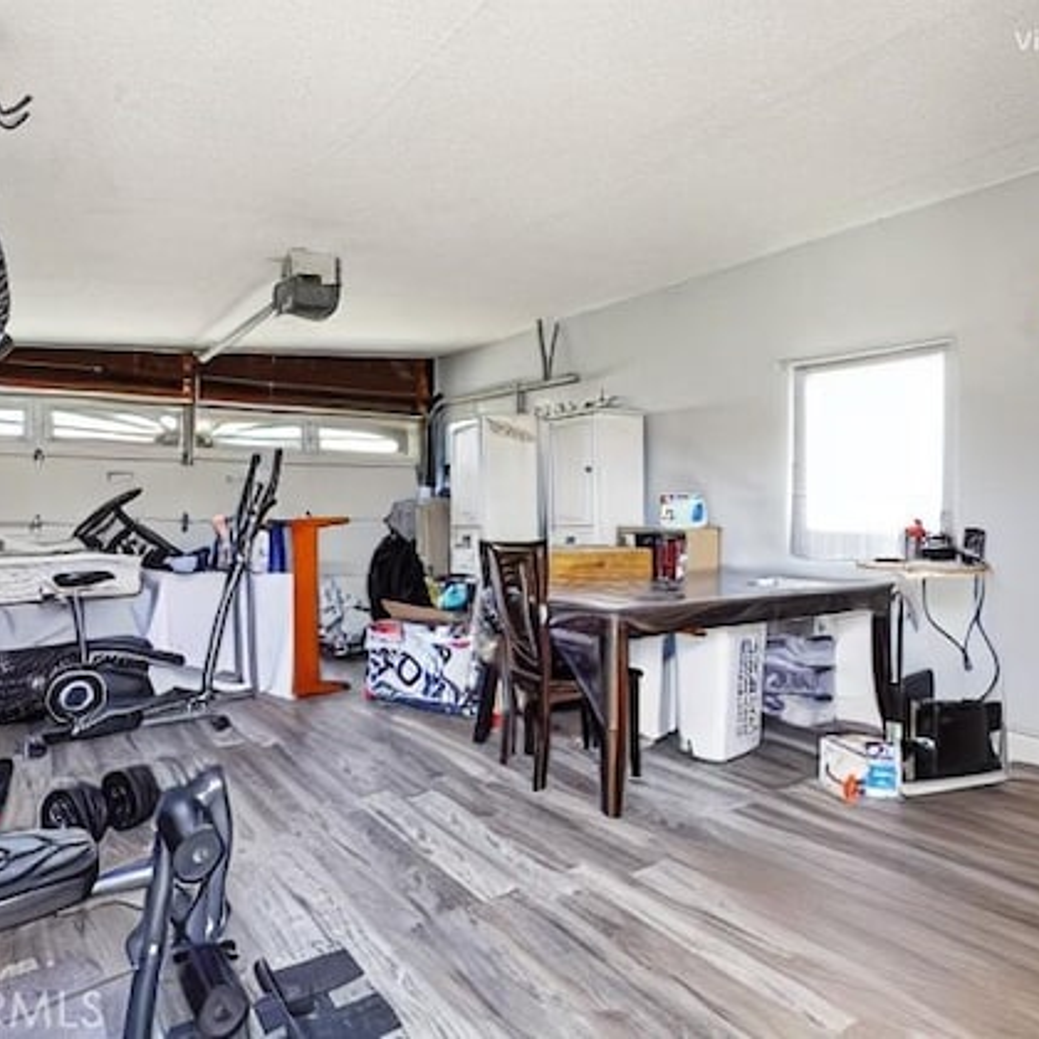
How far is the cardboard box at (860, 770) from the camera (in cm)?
309.8
